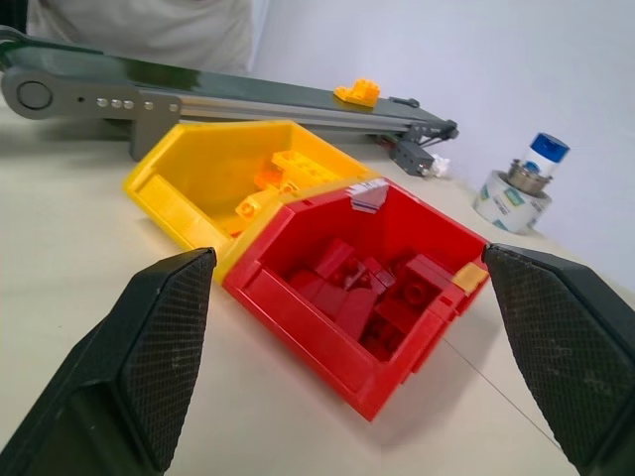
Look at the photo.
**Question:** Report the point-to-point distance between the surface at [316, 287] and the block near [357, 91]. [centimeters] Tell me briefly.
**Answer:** About 43.4 centimeters apart.

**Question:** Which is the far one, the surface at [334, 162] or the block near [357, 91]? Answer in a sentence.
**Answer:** The farther one is the block near [357, 91].

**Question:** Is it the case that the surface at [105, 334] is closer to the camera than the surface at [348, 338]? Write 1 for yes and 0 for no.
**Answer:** 1

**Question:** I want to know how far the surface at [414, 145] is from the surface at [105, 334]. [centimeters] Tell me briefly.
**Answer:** Close to 65.2 centimeters.

